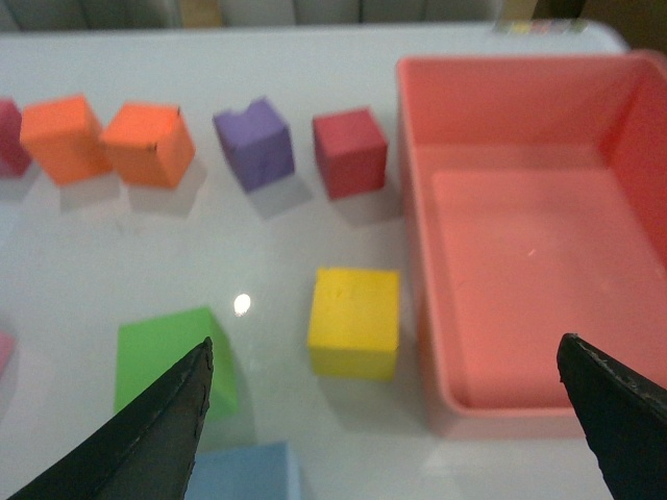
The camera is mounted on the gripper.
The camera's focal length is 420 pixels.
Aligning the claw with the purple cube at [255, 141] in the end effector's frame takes 8.3 centimeters left and 3.3 centimeters down.
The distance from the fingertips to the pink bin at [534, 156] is 42.7 centimeters.
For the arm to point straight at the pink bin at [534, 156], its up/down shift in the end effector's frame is 6.3 centimeters down.
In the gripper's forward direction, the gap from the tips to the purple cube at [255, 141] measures 31.6 centimeters.
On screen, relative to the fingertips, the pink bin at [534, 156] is higher.
